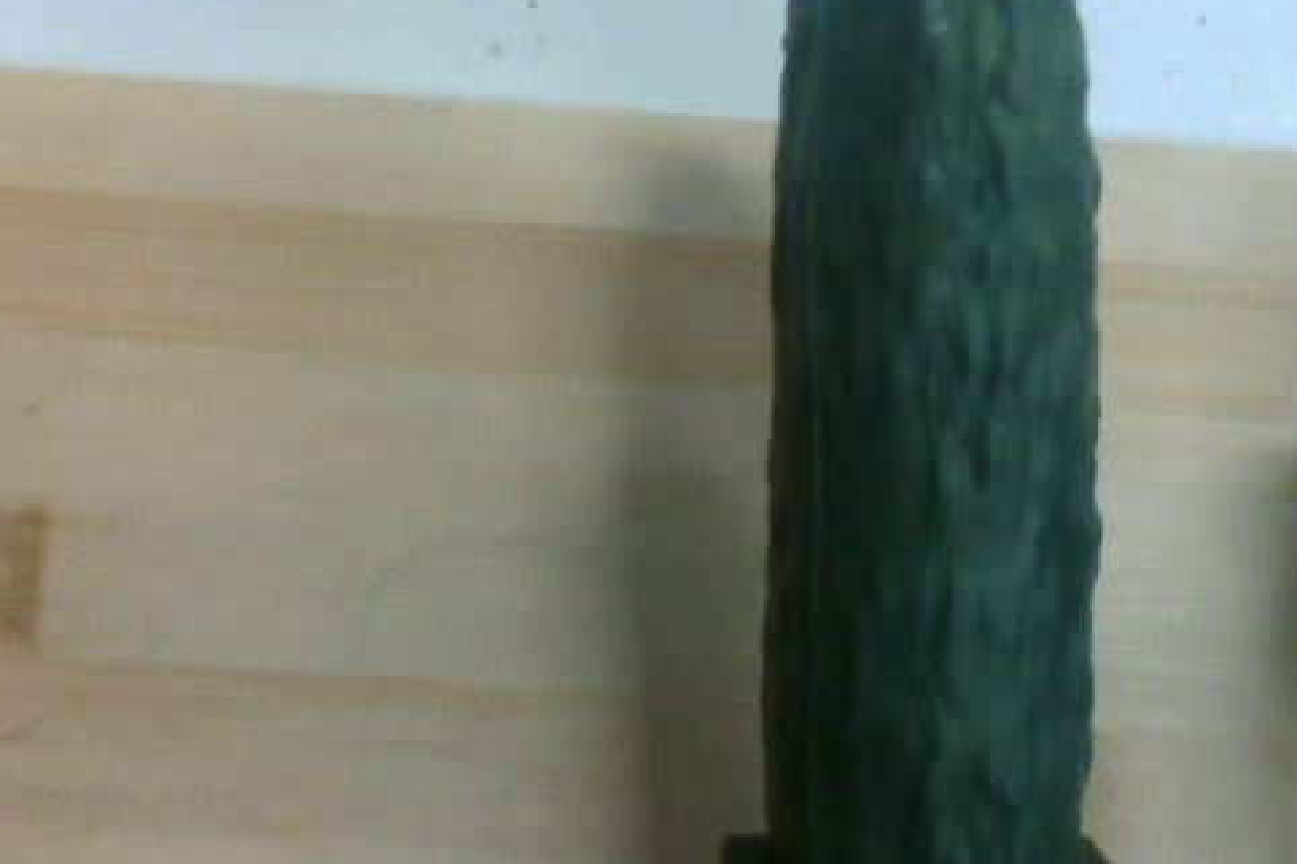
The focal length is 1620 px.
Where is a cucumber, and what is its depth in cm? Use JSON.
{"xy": [935, 410], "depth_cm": 14.9}
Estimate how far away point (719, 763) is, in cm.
23.3
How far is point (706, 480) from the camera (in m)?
0.243
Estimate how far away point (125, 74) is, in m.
0.266
